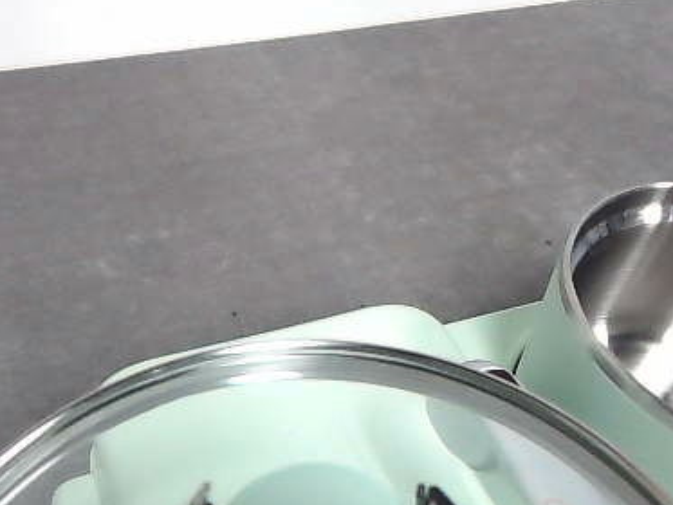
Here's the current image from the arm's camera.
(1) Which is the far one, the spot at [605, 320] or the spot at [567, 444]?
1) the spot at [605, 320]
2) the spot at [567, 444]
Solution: 1
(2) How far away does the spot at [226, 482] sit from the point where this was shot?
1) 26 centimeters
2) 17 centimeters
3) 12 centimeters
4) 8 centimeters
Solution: 2
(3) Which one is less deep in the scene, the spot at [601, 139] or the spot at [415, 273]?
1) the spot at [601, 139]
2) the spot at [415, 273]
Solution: 2
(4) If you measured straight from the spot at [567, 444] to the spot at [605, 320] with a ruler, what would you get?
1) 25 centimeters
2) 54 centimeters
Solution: 1
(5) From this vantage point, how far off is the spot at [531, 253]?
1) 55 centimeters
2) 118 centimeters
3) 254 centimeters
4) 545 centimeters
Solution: 1
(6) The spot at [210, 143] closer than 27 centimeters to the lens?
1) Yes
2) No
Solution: 2
